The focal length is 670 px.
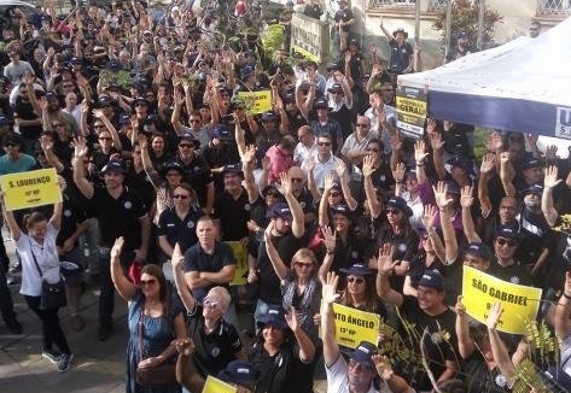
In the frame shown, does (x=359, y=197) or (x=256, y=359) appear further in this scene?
(x=359, y=197)

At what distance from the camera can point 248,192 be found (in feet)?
21.1

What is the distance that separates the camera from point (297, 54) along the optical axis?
1503 centimetres

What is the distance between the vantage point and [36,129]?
960 cm

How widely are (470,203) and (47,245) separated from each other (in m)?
3.56

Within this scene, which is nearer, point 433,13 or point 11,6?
point 433,13

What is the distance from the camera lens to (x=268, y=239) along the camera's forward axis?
5453 millimetres

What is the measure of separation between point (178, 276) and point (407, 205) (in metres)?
2.10

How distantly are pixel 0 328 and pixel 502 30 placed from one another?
1107 centimetres

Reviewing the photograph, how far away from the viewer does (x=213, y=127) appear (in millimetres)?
8434

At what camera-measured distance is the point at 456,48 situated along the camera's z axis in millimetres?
12705

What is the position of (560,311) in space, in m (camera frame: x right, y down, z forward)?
(1.63, 0.68, 3.91)

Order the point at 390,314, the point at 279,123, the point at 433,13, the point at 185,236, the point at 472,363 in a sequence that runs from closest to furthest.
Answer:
1. the point at 472,363
2. the point at 390,314
3. the point at 185,236
4. the point at 279,123
5. the point at 433,13

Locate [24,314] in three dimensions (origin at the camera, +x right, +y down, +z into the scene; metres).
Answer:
(-2.62, 1.18, 6.94)

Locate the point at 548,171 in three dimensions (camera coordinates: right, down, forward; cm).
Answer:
(212, -20, 532)

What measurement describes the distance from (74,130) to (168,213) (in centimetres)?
329

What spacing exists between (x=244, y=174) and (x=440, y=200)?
203 cm

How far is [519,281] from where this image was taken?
4.74 m

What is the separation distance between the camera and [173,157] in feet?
24.6

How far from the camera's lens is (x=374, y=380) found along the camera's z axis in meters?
4.00

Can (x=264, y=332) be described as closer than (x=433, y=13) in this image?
Yes

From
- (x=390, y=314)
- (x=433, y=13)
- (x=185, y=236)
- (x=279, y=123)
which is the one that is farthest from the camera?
(x=433, y=13)

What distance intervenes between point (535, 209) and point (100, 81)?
291 inches
